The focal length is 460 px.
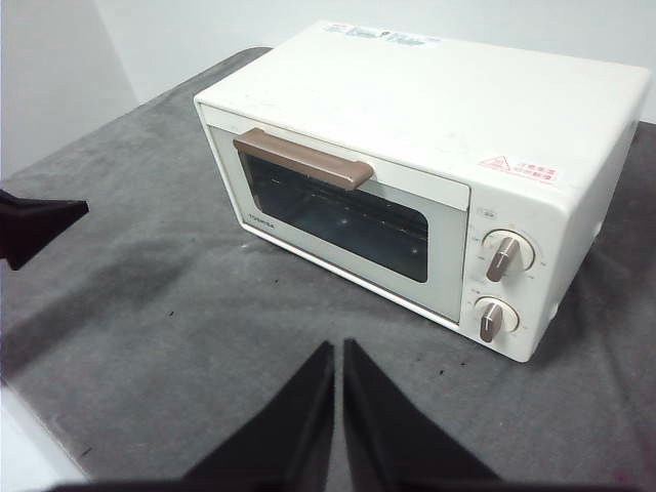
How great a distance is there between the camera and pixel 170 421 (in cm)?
43.2

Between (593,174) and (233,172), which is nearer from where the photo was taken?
(593,174)

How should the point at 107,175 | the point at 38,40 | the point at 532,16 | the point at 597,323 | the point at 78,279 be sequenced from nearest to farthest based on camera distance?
the point at 597,323
the point at 78,279
the point at 532,16
the point at 107,175
the point at 38,40

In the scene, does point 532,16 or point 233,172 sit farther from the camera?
point 532,16

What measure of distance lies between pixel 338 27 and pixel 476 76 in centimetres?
20.3

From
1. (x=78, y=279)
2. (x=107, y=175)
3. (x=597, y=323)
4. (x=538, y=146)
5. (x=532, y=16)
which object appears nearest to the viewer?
(x=538, y=146)

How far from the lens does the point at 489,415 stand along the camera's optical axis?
400 mm

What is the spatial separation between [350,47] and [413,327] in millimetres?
303

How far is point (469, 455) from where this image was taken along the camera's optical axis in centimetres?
7.1

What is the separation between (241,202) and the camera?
551 millimetres

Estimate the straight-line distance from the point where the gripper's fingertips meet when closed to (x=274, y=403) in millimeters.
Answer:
37

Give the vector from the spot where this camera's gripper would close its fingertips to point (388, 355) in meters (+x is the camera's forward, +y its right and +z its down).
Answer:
(0.331, 0.051, 0.079)

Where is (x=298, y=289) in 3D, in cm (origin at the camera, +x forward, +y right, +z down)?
(52.9, -4.3, 5.2)

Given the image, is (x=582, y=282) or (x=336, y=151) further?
(x=582, y=282)

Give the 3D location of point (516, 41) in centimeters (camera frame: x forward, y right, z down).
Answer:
(71.2, 27.5, -31.2)

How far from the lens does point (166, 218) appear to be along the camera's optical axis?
654mm

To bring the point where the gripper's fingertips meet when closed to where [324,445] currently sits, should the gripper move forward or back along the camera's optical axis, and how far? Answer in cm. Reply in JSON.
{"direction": "back", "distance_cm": 2.1}

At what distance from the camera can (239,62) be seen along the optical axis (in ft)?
3.371

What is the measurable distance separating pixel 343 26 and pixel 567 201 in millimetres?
366

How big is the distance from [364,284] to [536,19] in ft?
1.599

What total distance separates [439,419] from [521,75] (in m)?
0.308

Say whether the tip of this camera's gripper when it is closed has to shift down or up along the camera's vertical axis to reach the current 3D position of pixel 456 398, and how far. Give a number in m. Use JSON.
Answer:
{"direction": "down", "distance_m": 0.108}

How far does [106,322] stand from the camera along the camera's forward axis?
0.529 meters

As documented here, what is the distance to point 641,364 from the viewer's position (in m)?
0.416

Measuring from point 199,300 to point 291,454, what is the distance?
19.26 inches

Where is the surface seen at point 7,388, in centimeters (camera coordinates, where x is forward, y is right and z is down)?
(48.1, -34.2, 15.0)

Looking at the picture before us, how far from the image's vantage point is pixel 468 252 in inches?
14.04
